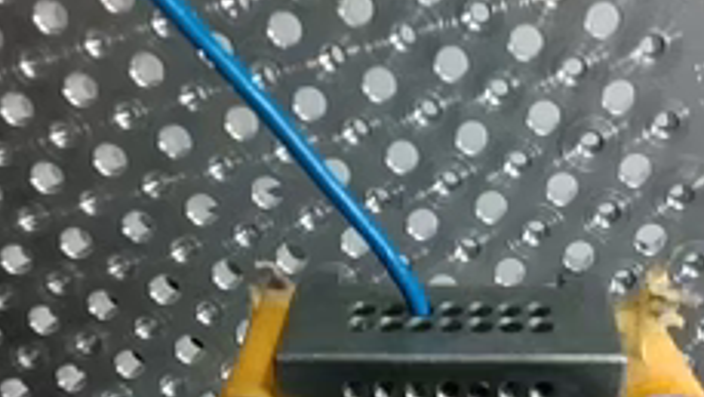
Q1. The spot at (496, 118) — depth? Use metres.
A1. 0.249m

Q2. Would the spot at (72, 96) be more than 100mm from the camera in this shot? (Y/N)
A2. Y

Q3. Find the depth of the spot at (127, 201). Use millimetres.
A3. 275mm

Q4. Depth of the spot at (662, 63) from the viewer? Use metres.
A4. 0.236m

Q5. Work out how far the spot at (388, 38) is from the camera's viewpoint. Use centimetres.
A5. 24.8cm

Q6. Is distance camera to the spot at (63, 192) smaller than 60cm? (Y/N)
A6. Y

